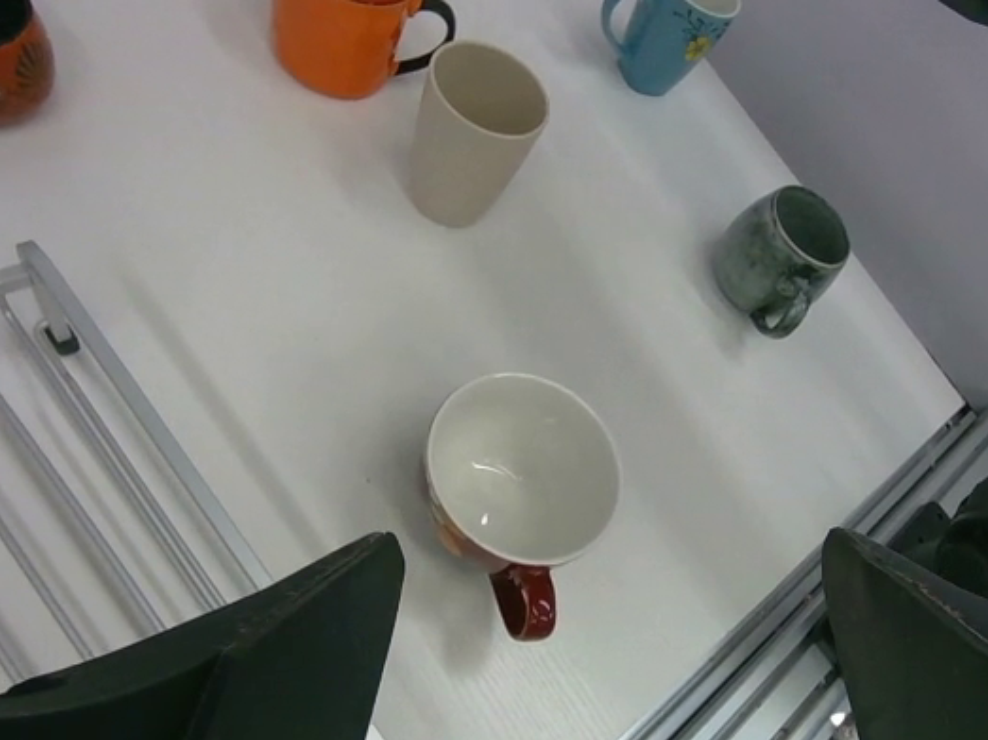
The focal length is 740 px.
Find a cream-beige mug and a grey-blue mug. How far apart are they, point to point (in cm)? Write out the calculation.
Cream-beige mug: pixel (484, 108), depth ~ 50.4 cm
Grey-blue mug: pixel (786, 246), depth ~ 56.4 cm
Gap in the image plane ~ 23.5 cm
Depth gap = 56.4 - 50.4 = 6.0 cm
Distance = sqrt(gap in the image plane**2 + depth gap**2) = sqrt(23.5**2 + 6.0**2) = 24.3 cm
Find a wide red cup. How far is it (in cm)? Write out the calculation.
Pixel: (522, 461)
Edge pixels: (474, 562), (564, 389)
Span in the image = sqrt((564 - 474)**2 + (562 - 389)**2) = 195 px
Actual span ~ 11.2 cm
Depth = focal length * actual span / span in the image = 740 * 11.2 / 195 = 42.5 cm
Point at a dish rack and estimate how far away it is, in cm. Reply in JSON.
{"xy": [152, 561], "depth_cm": 37.0}
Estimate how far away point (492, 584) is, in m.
0.41
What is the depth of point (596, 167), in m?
0.63
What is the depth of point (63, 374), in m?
0.38
